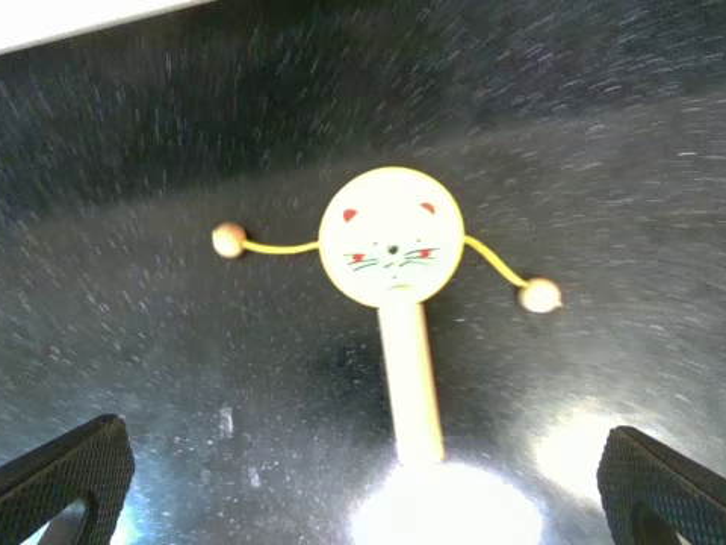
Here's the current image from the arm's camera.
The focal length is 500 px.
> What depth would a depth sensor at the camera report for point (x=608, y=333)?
6.7 in
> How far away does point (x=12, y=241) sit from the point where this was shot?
7.8 in
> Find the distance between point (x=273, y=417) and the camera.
7.1 in
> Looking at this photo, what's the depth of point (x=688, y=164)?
6.8 in
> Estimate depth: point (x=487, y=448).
6.8 in
